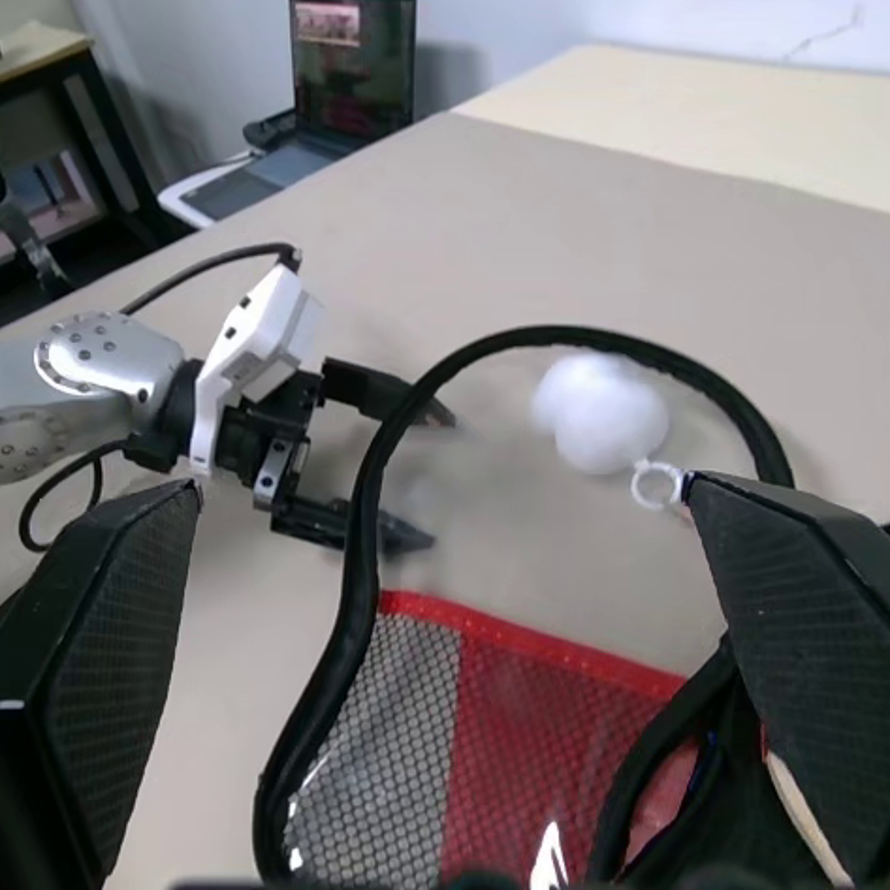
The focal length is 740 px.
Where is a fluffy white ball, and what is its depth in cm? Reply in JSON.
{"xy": [606, 418], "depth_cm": 33.4}
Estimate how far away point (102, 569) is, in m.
0.072
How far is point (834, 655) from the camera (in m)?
0.072
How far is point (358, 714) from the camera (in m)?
0.276
